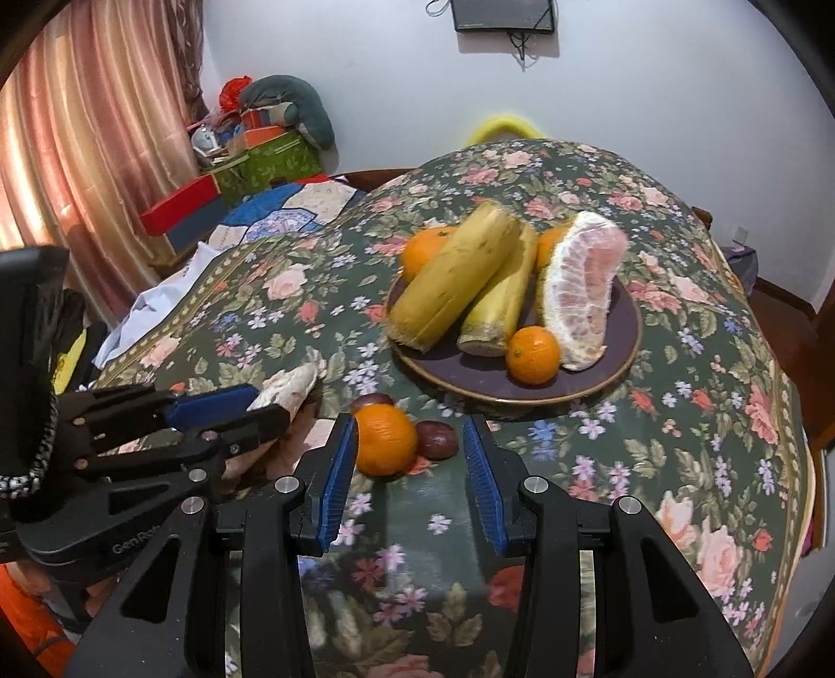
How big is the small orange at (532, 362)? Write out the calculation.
Actual size ~ 3.4 cm
Opposite edges: (532, 326), (532, 385)
Size in pixels = 385 - 326 = 59 px
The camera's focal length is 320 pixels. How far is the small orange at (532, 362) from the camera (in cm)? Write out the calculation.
Depth = focal length * actual size / size in pixels = 320 * 3.4 / 59 = 18.4 cm
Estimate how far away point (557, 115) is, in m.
0.975
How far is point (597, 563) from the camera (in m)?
0.060
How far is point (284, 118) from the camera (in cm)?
120.5
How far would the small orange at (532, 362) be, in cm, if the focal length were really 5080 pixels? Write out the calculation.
Depth = focal length * actual size / size in pixels = 5080 * 3.4 / 59 = 292.7 cm
